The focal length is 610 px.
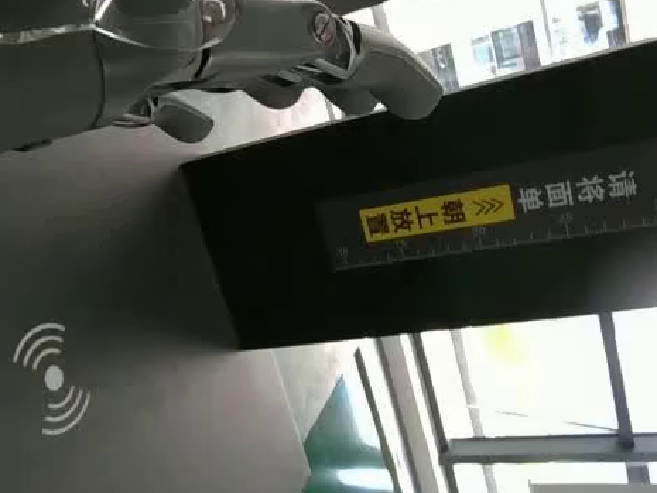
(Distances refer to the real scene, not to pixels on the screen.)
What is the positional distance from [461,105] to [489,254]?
0.099 meters

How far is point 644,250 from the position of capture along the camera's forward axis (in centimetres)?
38.3

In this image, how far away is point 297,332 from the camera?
47.3 centimetres

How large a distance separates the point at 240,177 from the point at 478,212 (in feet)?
0.555

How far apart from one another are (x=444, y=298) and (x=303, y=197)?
0.395ft

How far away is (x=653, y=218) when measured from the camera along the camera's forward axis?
376 millimetres

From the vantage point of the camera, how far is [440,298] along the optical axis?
16.85 inches

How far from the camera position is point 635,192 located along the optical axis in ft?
1.226

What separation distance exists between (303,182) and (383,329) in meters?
0.121

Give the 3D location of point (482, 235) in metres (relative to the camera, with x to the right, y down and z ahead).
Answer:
(0.099, -0.008, 0.405)

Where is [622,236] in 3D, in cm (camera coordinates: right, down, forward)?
(17.7, -0.6, 38.3)

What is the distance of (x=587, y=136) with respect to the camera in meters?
0.370

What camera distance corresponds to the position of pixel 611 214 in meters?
0.381

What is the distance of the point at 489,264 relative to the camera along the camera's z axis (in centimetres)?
41.1

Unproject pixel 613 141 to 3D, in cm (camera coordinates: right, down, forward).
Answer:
(16.6, -6.2, 36.8)

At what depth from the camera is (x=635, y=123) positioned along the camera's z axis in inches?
14.23

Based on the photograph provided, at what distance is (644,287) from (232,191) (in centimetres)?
28.1
